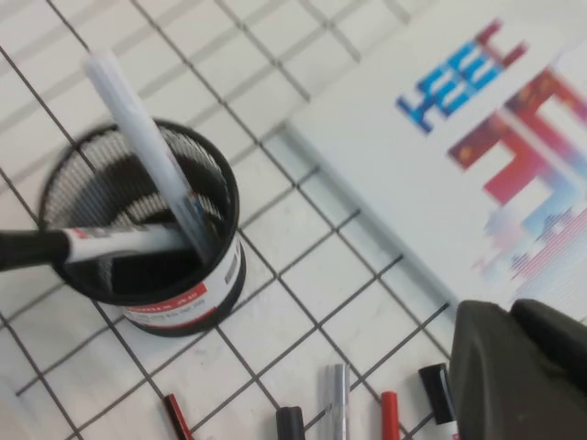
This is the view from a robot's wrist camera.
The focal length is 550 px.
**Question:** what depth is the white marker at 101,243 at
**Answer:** roughly 248 mm

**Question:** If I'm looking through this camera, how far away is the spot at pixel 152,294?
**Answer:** roughly 248 mm

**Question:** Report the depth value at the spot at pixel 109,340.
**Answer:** roughly 334 mm

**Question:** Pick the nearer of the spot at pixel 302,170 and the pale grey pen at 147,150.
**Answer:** the pale grey pen at 147,150

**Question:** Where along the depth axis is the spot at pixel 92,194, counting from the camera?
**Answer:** roughly 281 mm

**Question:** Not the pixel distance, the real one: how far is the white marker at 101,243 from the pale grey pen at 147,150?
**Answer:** roughly 46 mm

